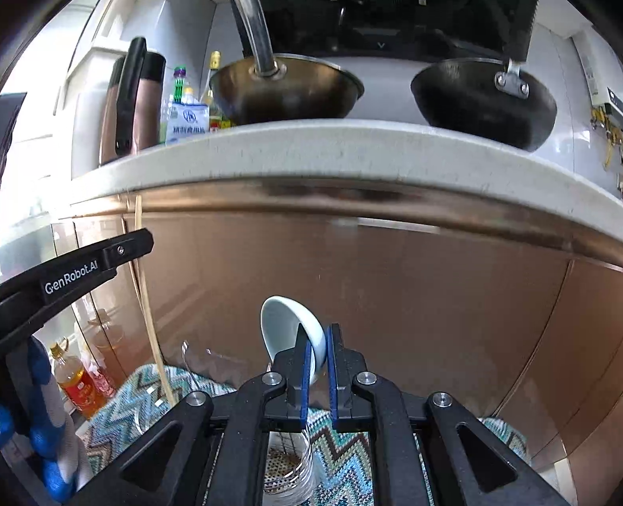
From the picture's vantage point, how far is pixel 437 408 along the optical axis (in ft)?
0.19

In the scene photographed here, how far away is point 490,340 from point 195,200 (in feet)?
1.14

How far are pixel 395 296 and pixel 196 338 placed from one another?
270mm

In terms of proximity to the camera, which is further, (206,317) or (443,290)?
(206,317)

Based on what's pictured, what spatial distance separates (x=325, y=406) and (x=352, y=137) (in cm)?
31.4

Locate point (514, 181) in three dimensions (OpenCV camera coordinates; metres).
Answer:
(0.166, -0.062, 0.143)

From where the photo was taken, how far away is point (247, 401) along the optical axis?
0.205ft

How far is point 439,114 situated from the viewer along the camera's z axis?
1.170 ft

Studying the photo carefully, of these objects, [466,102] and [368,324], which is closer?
[368,324]

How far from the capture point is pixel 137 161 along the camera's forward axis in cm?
23.2

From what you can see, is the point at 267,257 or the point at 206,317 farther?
the point at 206,317

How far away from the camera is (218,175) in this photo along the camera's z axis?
0.21m

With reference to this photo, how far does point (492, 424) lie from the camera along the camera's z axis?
0.663ft

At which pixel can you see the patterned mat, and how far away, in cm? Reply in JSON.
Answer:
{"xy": [344, 465], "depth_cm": 19.8}

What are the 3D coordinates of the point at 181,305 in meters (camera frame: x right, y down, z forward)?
(-0.176, 0.068, 0.291)

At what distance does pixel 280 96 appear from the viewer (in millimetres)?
367

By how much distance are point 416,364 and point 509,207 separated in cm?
18.6

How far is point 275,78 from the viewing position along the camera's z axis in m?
0.32
